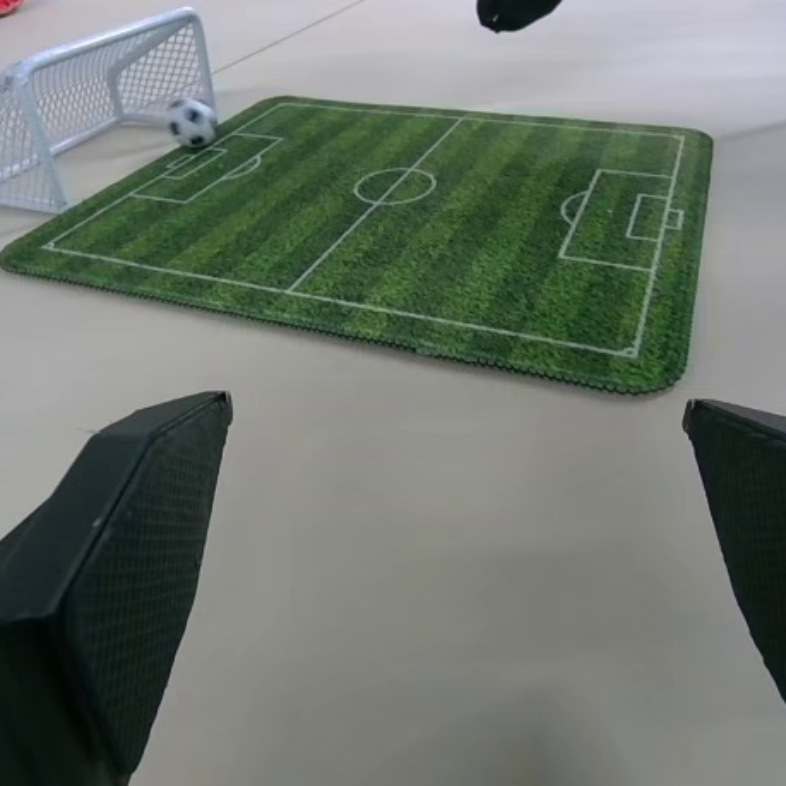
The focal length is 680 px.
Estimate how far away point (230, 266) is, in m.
0.227
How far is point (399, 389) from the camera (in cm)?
17.3
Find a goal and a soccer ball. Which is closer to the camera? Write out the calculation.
Goal: at (36, 117), depth ~ 24.4 cm
Soccer ball: at (192, 119), depth ~ 31.7 cm
Compare the depths: 24.4 < 31.7
Closer to the camera: goal
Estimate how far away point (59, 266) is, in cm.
23.4
